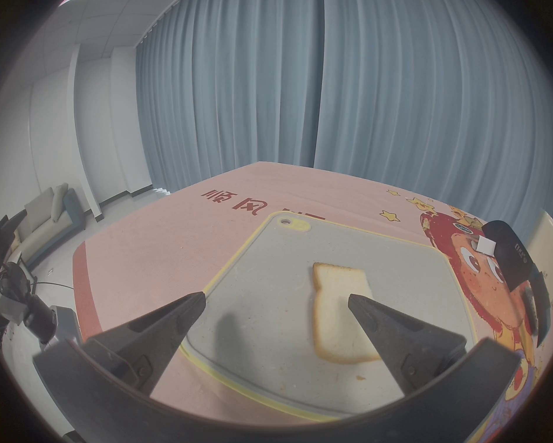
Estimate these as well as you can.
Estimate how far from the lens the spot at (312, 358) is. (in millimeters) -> Depth: 74 millimetres.
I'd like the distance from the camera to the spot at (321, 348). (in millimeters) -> Around 73 millimetres.
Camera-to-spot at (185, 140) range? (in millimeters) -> About 1440 millimetres from the camera.
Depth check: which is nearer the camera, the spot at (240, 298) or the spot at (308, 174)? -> The closer one is the spot at (240, 298).
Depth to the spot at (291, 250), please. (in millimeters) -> Roughly 157 millimetres.
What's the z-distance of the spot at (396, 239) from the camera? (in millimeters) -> Looks like 171 millimetres.
